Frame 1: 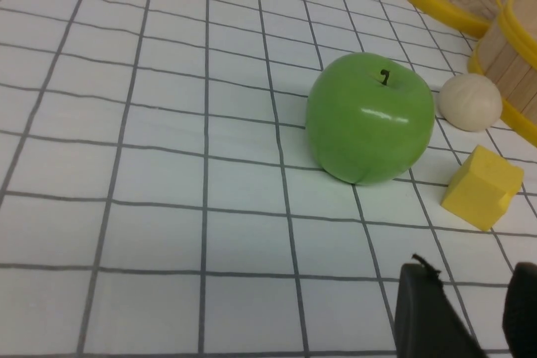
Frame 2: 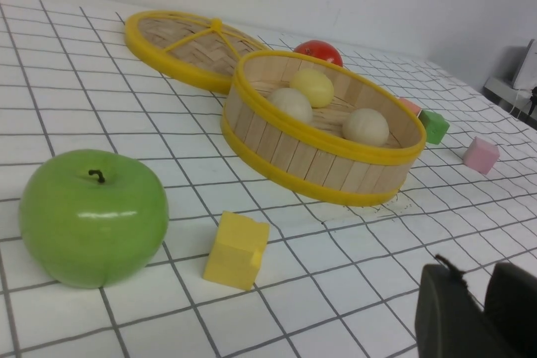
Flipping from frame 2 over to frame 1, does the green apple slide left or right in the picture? right
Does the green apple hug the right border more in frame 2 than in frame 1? no
